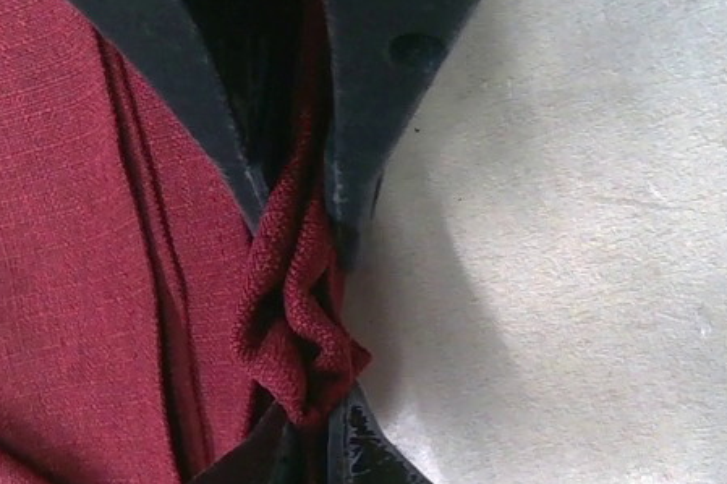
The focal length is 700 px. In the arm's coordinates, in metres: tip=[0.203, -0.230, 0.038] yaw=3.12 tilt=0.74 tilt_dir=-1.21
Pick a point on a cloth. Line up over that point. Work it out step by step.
Cloth: pixel (65, 237)
Spot straight below the gripper: (365, 384)
Gap right in the picture ≈ -0.079 m
Gap up in the picture ≈ 0.035 m
Picture right, in the arm's axes = (cos(yaw), sin(yaw)) = (cos(3.12), sin(3.12)) = (-1.000, 0.022)
Picture up, in the arm's axes = (-sin(yaw), cos(yaw)) = (-0.022, -1.000)
Move = gap right × picture right + gap up × picture up = -0.079 × (-1.000, 0.022) + 0.035 × (-0.022, -1.000) = (0.078, -0.037) m
Goal = tip + move = (0.203, -0.230) + (0.078, -0.037) = (0.281, -0.267) m
Distance to move = √(0.078² + (-0.037)²) = 0.086 m
Already lined up (within 0.02 m)? 0.086 ≥ 0.02, so no
